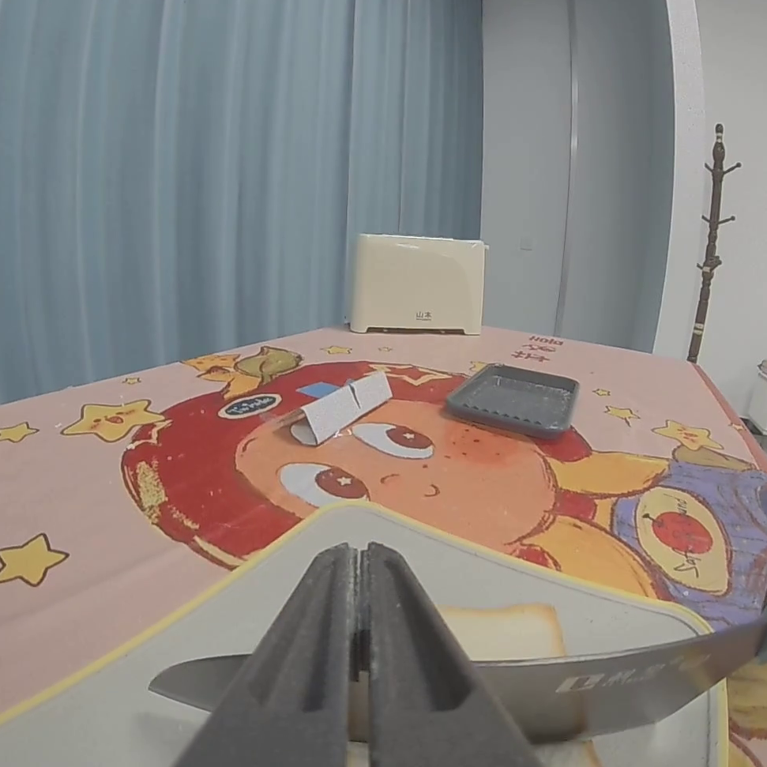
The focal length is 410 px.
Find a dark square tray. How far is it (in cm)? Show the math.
Pixel: (510, 398)
Edges: (456, 389), (573, 412)
Span in pixels = √((573 − 456)² + (412 − 389)²) = 119 px
True span ≈ 11.3 cm
Depth = focal length × true span / span in pixels = 410 × 11.3 / 119 = 38.9 cm
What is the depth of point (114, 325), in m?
0.866
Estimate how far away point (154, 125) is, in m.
0.827
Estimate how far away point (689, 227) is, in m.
1.213
